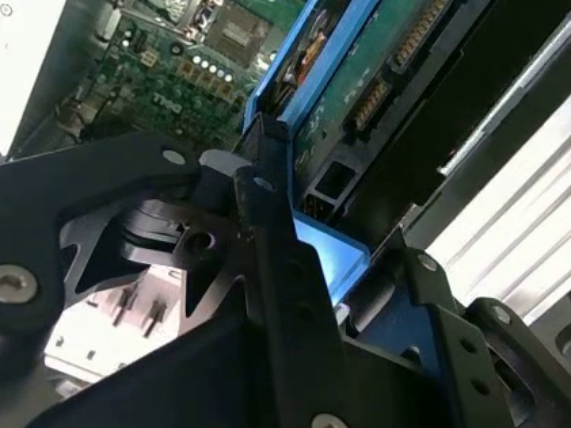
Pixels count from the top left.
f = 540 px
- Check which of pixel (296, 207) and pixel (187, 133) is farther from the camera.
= pixel (187, 133)
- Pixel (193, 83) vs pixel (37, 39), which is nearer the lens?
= pixel (37, 39)
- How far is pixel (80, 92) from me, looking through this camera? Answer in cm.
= 45.4
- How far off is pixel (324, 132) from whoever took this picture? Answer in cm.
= 13.2
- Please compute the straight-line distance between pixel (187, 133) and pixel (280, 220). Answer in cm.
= 38.8
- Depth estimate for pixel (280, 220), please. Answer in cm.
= 10.5
